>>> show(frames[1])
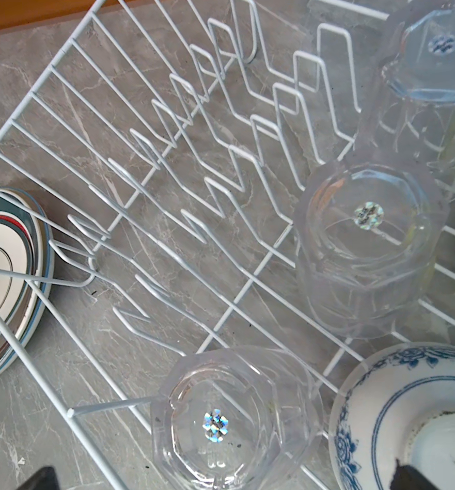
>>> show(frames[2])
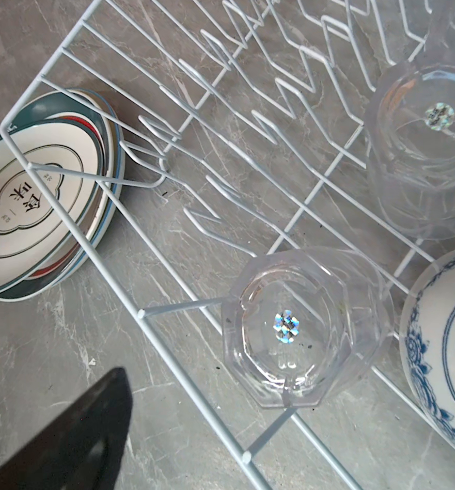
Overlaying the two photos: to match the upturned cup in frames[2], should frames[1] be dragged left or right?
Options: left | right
right

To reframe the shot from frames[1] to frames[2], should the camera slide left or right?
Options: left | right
left

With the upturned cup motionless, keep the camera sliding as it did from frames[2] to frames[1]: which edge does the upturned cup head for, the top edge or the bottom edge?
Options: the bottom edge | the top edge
the bottom edge

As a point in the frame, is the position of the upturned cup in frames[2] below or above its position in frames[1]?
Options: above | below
above

